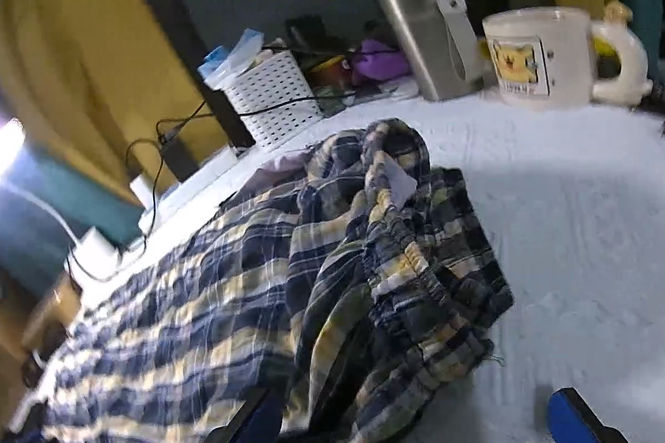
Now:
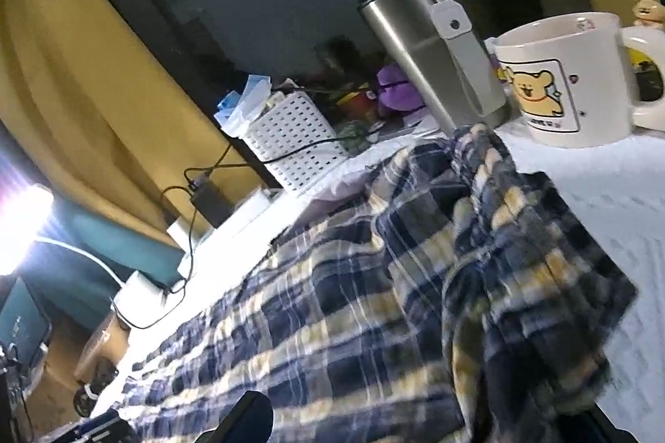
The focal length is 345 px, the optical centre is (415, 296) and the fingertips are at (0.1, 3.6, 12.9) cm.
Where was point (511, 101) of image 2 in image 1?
[485, 75]
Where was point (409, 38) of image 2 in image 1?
[408, 11]
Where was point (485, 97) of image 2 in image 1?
[469, 67]
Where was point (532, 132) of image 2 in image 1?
[505, 97]
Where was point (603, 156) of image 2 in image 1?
[561, 123]
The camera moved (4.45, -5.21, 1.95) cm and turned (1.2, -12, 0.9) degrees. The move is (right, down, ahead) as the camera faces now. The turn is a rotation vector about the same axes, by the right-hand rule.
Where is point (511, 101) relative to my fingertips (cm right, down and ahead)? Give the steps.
In image 1: (485, 75)
Lens distortion: large, but it mostly cancels out here
With the camera's turn undone = (485, 75) rotated by (-1.2, 12, -0.9) degrees = (559, 69)
Parallax in x = 559 - 511 = 48 px
Pixels from centre = 559 - 415 = 144 px
Depth = (focal length × move right - pixels from centre × move ahead) / parallax = (345 × 4.45 - 144 × 1.95) / 48 = (1535.25 - 280.8) / 48 = 1254.45 / 48 = 26.1 cm
Right of the camera ≈ 8.5 cm
Down from the camera ≈ -17.3 cm
From the fingertips = (right, down, depth) - fingertips = (8.5, -17.3, 26.1) - (0.1, 3.6, 12.9) = (8.4, -20.9, 13.2) cm
Would closing now pinch that exact spot? no
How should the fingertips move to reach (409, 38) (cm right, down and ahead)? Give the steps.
In image 1: (408, 11)
Lens distortion: large, but it mostly cancels out here
With the camera's turn undone = (408, 11) rotated by (-1.2, 12, -0.9) degrees = (476, 18)
Parallax in x = 476 - 409 = 67 px
Pixels from centre = 476 - 415 = 61 px
Depth = (focal length × move right - pixels from centre × move ahead) / parallax = (345 × 4.45 - 61 × 1.95) / 67 = (1535.25 - 118.95) / 67 = 1416.3 / 67 = 21.1 cm
Right of the camera ≈ -0.5 cm
Down from the camera ≈ -20.0 cm
From the fingertips = (right, down, depth) - fingertips = (-0.5, -20.0, 21.1) - (0.1, 3.6, 12.9) = (-0.6, -23.6, 8.2) cm
Would closing now pinch that exact spot? no
